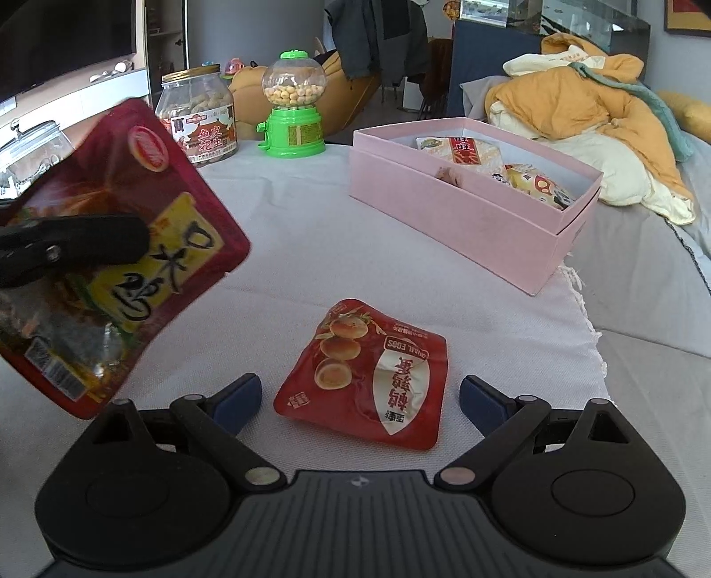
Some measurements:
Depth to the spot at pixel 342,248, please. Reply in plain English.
Somewhere near 248 mm.
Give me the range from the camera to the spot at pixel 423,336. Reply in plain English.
The camera is 164 mm from the spot at pixel 423,336.
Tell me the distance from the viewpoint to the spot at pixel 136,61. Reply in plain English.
I'd say 1393 mm.
